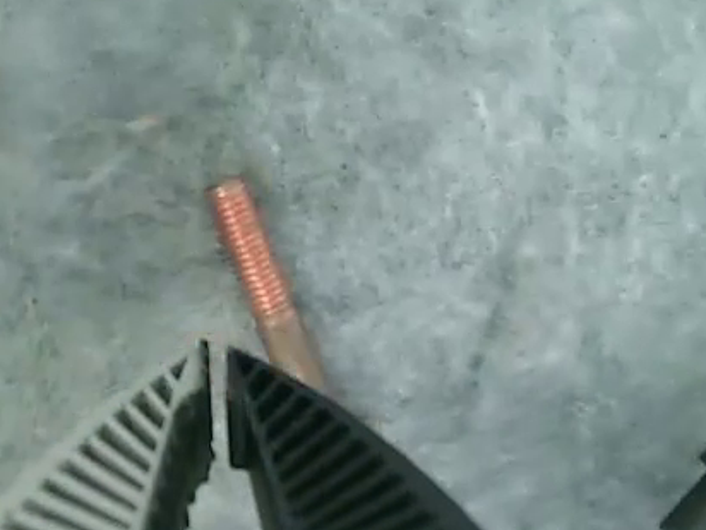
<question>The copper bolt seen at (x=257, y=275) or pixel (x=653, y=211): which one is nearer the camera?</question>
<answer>Closer: the copper bolt seen at (x=257, y=275)</answer>
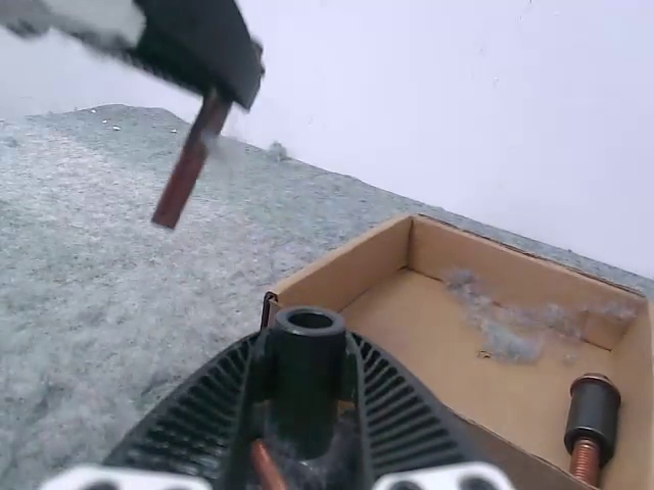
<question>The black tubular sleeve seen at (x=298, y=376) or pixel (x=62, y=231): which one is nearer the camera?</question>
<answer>Closer: the black tubular sleeve seen at (x=298, y=376)</answer>
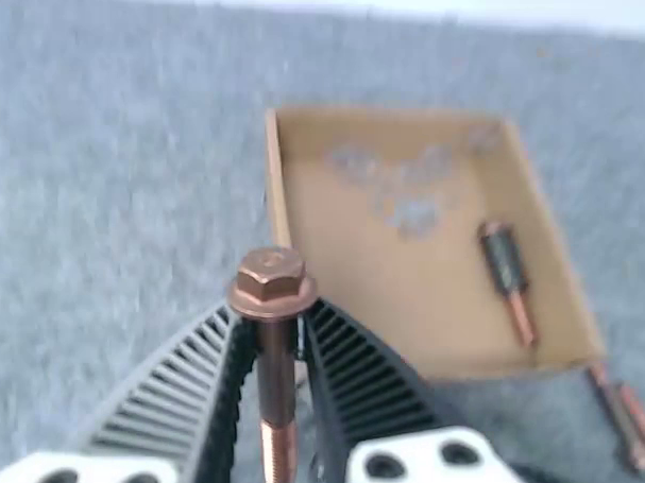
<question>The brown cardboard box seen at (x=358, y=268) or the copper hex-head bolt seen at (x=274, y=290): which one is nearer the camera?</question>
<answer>Closer: the copper hex-head bolt</answer>
